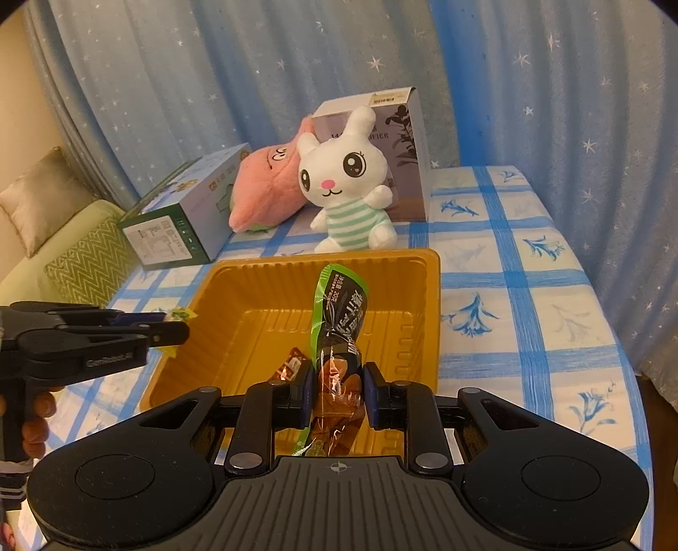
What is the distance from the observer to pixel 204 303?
35.1 centimetres

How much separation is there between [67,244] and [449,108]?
1.415 metres

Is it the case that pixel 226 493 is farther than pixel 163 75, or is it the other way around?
pixel 163 75

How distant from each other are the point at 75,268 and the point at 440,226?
1.270 meters

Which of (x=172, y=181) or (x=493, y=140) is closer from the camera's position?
(x=493, y=140)

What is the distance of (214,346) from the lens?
353 mm

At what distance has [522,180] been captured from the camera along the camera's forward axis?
47.7cm

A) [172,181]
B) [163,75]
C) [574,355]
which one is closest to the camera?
[574,355]

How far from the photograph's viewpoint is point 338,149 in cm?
35.0

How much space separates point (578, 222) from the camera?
0.514 meters

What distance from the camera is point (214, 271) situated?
0.374 meters

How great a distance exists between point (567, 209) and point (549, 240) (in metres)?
0.258

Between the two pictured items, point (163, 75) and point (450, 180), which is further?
point (163, 75)

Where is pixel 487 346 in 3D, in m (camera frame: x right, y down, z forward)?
(0.147, 0.052, 0.284)

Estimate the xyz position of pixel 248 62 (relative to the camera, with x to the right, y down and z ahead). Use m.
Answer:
(-0.204, -0.521, 0.557)

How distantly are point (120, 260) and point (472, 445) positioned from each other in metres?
1.376

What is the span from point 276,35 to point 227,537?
2.504 ft

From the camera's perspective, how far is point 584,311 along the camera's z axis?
0.269 m

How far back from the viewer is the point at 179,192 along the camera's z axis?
48.5 cm

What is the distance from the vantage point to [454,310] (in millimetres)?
326

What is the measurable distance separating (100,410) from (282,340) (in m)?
0.313

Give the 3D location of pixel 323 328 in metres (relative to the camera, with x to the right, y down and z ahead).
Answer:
(-0.007, 0.016, 0.142)

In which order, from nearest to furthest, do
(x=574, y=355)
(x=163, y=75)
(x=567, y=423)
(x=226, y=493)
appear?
(x=226, y=493)
(x=567, y=423)
(x=574, y=355)
(x=163, y=75)
